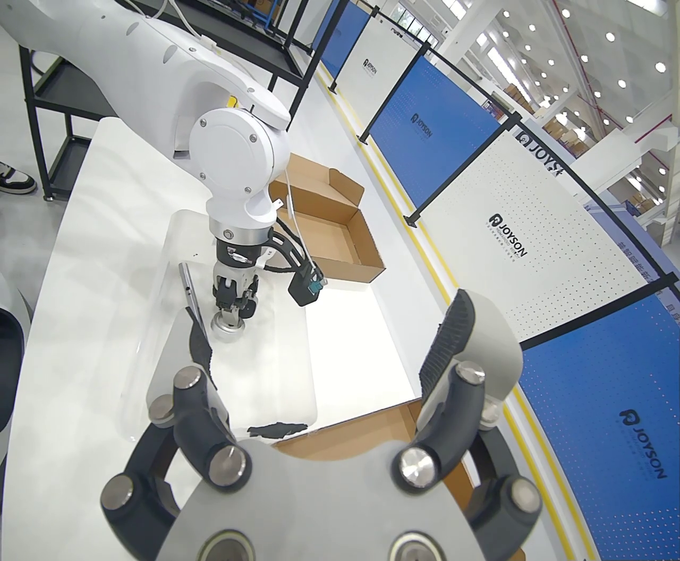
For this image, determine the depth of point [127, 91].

I'd estimate 0.207m.

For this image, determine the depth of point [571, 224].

I'd estimate 1.505m.

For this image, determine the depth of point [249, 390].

I'd estimate 0.370m.

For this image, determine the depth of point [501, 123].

I'd estimate 1.769m.

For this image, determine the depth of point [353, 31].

I'd estimate 3.065m.

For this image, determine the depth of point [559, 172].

I'd estimate 1.627m.

